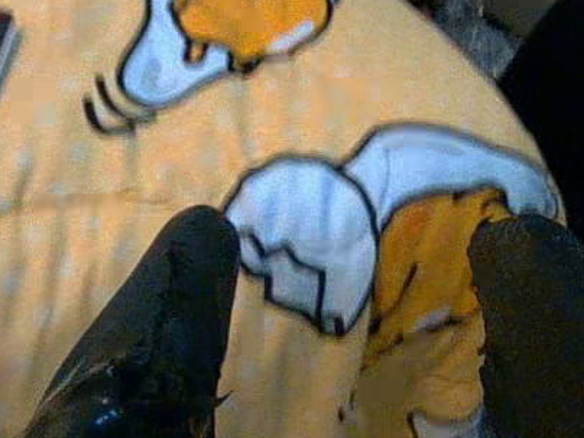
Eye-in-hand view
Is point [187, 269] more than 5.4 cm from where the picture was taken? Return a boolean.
True
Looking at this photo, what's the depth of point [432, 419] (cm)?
51.3 cm.
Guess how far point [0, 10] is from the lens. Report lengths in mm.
394 mm.
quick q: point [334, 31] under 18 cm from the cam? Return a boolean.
False
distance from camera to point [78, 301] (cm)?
31.3 cm.
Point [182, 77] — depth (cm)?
38.3 cm.
